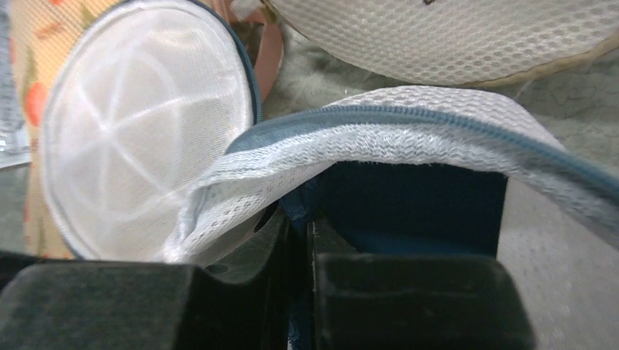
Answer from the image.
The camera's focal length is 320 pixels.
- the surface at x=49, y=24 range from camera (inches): 8
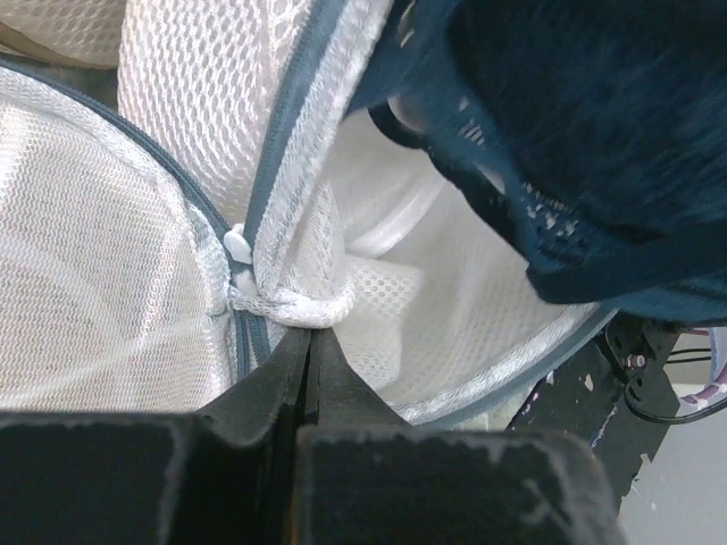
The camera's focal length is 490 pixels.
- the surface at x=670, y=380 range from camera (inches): 16
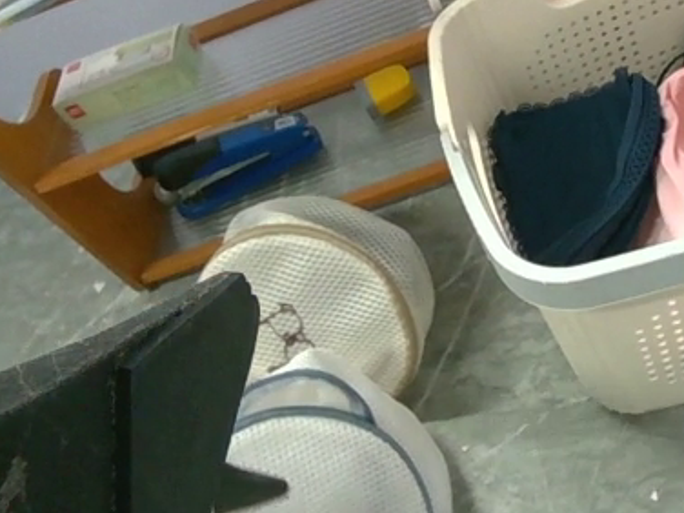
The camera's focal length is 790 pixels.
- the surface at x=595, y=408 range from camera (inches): 21
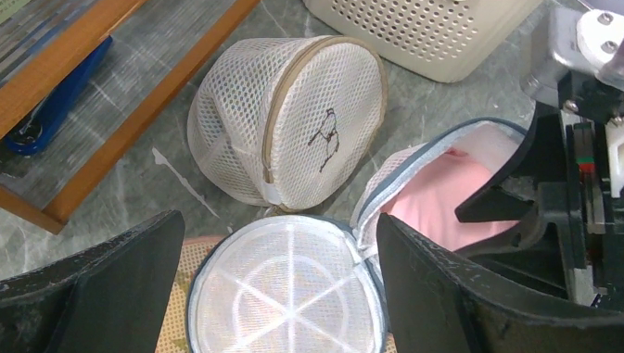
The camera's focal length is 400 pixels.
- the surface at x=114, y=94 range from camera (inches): 16
